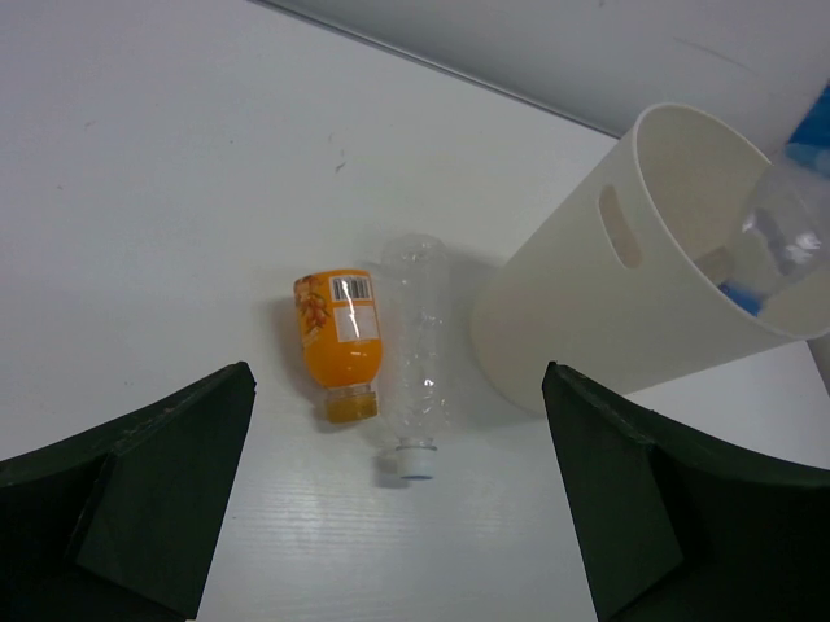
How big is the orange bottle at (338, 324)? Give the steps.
Physical size ≈ 11.5 cm
Opposite edges: (330, 270), (353, 420)
Size in the image = √((353 − 330)² + (420 − 270)²) = 152 px
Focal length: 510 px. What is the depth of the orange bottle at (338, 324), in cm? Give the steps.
Depth = focal length × physical size ÷ size in the image = 510 × 11.5 ÷ 152 = 38.6 cm
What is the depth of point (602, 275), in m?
0.339
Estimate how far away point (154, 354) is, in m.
0.377
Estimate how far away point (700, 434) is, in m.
0.089
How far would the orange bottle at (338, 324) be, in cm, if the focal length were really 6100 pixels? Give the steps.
Depth = focal length × physical size ÷ size in the image = 6100 × 11.5 ÷ 152 = 461.5 cm
